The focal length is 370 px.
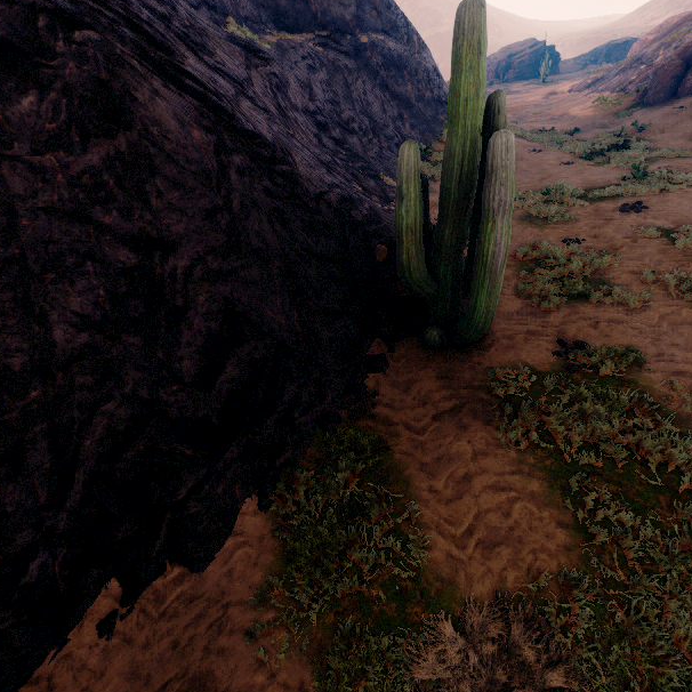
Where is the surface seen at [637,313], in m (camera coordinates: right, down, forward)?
(4.93, -0.54, 6.13)

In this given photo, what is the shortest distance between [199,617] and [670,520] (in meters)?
4.47

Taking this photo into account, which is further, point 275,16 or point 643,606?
point 275,16

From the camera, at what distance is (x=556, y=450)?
4143 millimetres

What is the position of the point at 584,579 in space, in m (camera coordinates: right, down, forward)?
(1.99, 1.95, 2.99)

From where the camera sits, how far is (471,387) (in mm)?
5065

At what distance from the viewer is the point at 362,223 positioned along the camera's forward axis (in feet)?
23.2

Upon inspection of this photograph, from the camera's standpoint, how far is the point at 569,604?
2901 millimetres

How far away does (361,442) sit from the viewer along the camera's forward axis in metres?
4.30

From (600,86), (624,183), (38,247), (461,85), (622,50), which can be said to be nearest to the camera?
(38,247)

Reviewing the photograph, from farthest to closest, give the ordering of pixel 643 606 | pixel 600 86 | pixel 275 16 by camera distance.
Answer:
pixel 600 86, pixel 275 16, pixel 643 606

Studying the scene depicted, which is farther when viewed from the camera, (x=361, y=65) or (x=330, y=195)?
(x=361, y=65)

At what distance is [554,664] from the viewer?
7.88ft

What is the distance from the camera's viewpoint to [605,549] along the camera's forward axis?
3.26 m

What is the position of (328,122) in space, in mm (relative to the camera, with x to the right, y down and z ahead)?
(-560, -7216, 11988)

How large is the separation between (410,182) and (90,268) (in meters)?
3.52

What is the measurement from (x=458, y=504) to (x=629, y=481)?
185 cm

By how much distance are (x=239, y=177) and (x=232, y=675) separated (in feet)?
17.0

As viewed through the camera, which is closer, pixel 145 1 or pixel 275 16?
pixel 145 1

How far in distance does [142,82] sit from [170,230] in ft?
5.36

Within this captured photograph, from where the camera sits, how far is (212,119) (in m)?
4.86

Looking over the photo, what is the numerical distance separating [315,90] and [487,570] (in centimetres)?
1428

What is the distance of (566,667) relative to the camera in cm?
252
